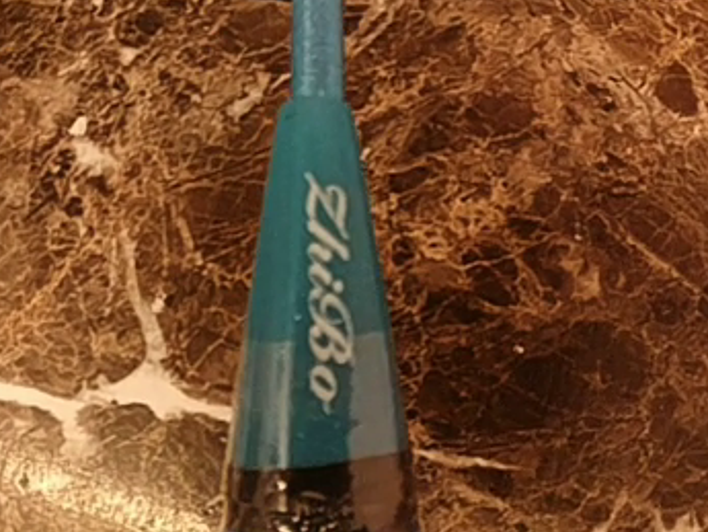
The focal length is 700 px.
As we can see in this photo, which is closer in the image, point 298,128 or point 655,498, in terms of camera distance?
point 298,128

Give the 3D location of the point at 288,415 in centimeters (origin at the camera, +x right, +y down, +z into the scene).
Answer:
(-0.7, 1.6, 7.2)

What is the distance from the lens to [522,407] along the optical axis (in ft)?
0.620

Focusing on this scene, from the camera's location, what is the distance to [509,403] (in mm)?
189

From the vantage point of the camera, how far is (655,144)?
0.196m

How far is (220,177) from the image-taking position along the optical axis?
0.187 m

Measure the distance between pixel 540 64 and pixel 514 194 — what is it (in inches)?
1.57

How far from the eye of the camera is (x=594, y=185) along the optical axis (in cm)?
19.4

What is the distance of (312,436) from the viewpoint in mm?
72

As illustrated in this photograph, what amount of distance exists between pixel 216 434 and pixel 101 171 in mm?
79

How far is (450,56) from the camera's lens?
7.61 inches

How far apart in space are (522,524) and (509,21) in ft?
0.476

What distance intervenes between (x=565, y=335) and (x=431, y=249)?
45mm

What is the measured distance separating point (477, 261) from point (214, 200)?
73 mm

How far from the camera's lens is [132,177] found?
18.5 centimetres

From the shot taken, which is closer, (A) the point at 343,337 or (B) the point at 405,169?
(A) the point at 343,337

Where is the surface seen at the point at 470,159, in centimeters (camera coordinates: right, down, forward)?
(3.3, -2.9, 19.2)

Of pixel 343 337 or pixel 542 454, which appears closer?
pixel 343 337

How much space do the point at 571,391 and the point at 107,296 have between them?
13.1 cm

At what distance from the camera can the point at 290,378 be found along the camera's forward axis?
0.073 m

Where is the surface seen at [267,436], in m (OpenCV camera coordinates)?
(-0.009, 0.018, 0.072)
